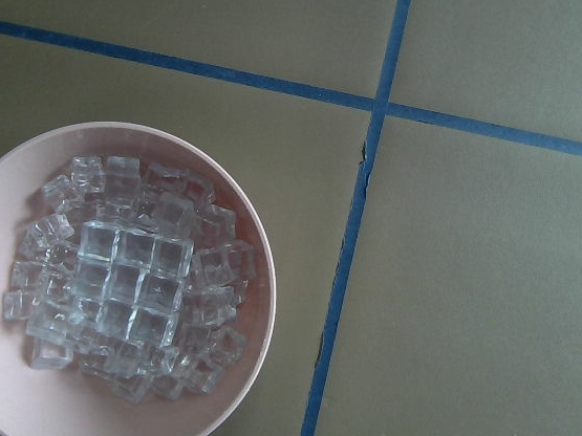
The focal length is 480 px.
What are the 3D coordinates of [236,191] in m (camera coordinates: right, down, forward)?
(-0.032, -0.016, 0.282)

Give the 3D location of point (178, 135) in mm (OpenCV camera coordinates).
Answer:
(-88, -65, 378)

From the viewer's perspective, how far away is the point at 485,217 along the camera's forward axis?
0.371 meters

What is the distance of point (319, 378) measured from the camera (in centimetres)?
37.2

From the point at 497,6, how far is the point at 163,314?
33.8 centimetres

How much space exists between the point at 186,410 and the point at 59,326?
0.103m

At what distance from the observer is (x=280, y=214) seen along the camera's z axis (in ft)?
1.231

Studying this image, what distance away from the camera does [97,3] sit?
14.99 inches

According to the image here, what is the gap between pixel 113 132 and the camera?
290 millimetres

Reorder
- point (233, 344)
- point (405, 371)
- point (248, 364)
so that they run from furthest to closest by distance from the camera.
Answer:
point (405, 371)
point (233, 344)
point (248, 364)

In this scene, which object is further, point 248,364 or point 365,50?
point 365,50

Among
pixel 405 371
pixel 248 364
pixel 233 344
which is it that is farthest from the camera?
pixel 405 371

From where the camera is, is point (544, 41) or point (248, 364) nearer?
point (248, 364)

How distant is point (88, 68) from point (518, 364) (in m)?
0.403

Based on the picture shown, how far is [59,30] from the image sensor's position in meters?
0.381

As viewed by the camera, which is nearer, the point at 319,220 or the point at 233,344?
the point at 233,344

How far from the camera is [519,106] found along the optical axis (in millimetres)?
371

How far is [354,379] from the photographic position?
37.2cm

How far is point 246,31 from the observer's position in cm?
37.7

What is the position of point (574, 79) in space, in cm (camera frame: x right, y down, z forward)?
(21.6, -10.6, 37.1)

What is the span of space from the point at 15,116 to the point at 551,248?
429 millimetres

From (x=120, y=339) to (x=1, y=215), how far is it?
11.2 centimetres

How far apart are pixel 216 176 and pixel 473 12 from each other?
0.241 m
